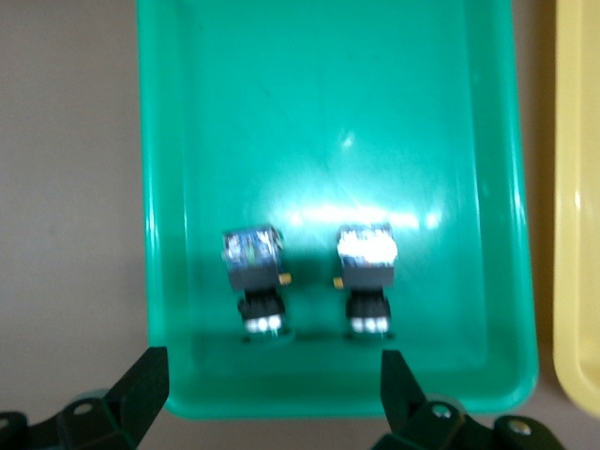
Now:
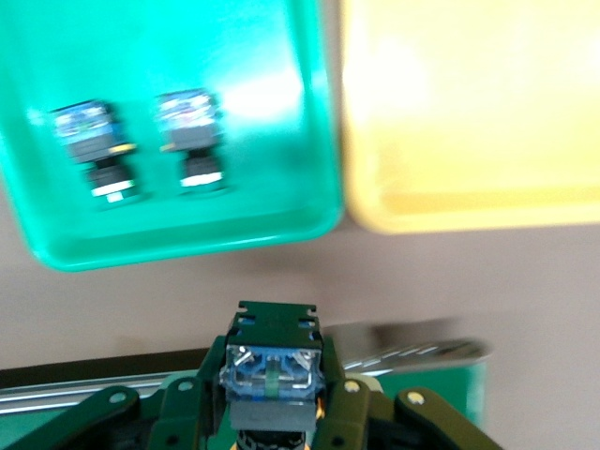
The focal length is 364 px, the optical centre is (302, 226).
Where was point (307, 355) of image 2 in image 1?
out of view
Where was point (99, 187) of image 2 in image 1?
[254, 318]
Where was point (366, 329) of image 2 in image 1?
out of view
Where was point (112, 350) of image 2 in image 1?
out of view
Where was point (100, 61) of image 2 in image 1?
[273, 185]
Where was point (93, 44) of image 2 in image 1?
[270, 169]
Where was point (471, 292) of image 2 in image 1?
out of view
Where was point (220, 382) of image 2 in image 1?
on the gripper
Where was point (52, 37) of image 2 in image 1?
[231, 161]
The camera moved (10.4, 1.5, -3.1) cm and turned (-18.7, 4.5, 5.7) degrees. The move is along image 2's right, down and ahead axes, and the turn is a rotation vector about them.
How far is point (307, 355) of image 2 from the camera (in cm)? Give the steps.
Same point in image 1: out of view, so can't triangulate
Estimated depth ≈ 12.3 cm
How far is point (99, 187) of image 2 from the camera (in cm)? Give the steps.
Same point in image 1: (254, 318)
Lens distortion: small
With the camera's turn undone = (254, 318) rotated by (18.7, -4.5, -5.7) degrees = (230, 203)
Parallax in x = 230 − 99 = 131 px
Pixels from centre = 230 − 302 = -72 px
Depth = (focal length × move right − pixels from centre × move ahead) ÷ parallax = (364 × 10.4 − (-72) × (-3.1)) ÷ 131 = (3785.6 − 223.2) ÷ 131 = 3562.4 ÷ 131 = 27.2 cm
